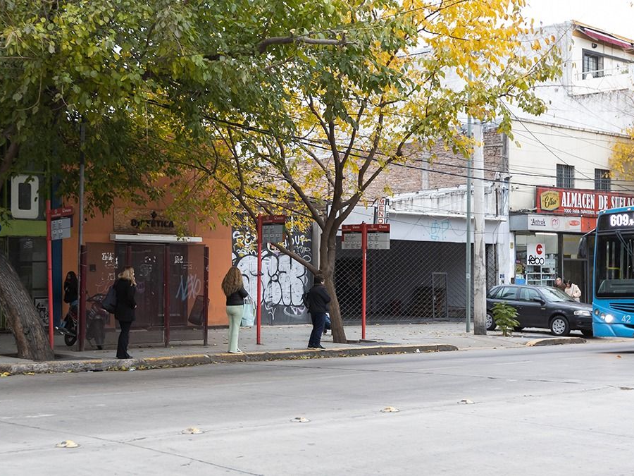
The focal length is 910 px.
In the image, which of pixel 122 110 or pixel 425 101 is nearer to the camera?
pixel 122 110

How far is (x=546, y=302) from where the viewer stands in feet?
91.8

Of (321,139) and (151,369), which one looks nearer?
(151,369)

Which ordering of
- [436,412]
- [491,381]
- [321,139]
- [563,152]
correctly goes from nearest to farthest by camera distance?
[436,412] < [491,381] < [321,139] < [563,152]

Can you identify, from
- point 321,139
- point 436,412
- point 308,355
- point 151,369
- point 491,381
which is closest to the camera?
point 436,412

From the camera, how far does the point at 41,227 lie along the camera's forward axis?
72.9 ft

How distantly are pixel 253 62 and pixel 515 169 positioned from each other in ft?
76.8

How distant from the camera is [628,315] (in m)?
19.7

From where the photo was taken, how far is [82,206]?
56.6 ft

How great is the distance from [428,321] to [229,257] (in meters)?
10.1

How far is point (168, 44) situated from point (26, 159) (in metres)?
4.67

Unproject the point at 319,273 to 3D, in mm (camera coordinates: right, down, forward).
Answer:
(59, 839, 21298)

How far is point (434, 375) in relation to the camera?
1502 cm

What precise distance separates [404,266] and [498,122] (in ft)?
23.2

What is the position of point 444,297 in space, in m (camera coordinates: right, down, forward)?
(4.88, 2.30, 34.82)

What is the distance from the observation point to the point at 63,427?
9.38 meters

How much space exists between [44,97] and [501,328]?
16298 mm

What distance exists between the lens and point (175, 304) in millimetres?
20276

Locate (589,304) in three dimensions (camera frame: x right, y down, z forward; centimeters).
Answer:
(868, 211, 2866)

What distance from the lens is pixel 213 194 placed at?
21624mm

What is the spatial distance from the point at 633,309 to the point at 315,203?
9.73m

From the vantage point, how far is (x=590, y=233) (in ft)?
68.7

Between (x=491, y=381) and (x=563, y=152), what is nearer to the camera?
(x=491, y=381)
